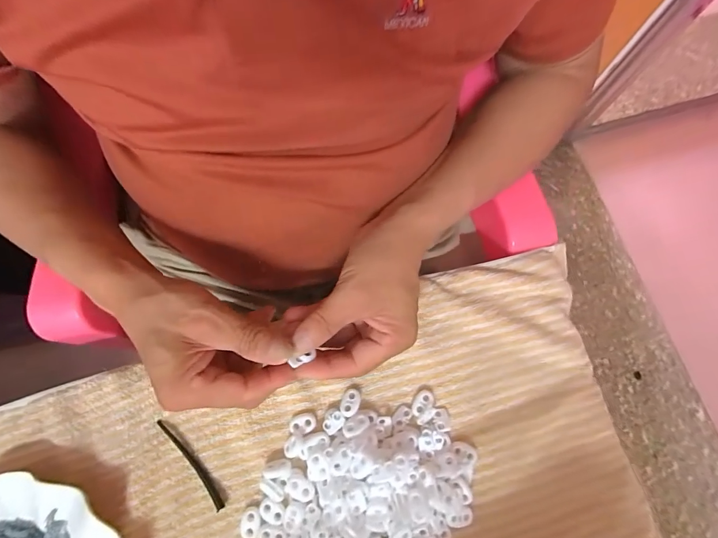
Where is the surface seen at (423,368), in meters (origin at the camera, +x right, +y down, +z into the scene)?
(0.056, 0.086, 0.309)

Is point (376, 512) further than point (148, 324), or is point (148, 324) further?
point (376, 512)

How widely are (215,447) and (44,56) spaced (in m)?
0.288

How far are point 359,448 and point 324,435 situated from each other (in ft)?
0.104

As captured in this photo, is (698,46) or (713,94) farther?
(698,46)

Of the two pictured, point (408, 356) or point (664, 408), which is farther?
point (664, 408)

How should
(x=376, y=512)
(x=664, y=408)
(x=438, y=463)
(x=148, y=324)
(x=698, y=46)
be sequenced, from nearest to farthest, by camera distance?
(x=148, y=324) < (x=376, y=512) < (x=438, y=463) < (x=664, y=408) < (x=698, y=46)

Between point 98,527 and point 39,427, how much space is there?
10.3cm

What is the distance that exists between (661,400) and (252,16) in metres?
1.029

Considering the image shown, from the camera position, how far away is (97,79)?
0.212 m

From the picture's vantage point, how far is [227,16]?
0.606ft

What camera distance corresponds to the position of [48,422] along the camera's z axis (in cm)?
30.1

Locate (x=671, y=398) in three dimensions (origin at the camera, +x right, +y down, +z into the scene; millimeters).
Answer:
(683, 283, 781)

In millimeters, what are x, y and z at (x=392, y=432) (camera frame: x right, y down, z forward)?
(28, 134, 292)

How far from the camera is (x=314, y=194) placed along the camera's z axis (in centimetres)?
27.1

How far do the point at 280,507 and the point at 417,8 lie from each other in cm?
35.6

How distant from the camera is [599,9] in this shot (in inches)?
10.44

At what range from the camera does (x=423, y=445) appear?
0.284 m

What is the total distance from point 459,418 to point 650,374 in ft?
2.499

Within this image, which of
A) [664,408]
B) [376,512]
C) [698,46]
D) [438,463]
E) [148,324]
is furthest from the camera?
[698,46]

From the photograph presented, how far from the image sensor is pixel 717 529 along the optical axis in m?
0.730

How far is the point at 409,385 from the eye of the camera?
1.003 ft

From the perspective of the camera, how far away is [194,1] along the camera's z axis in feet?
0.587
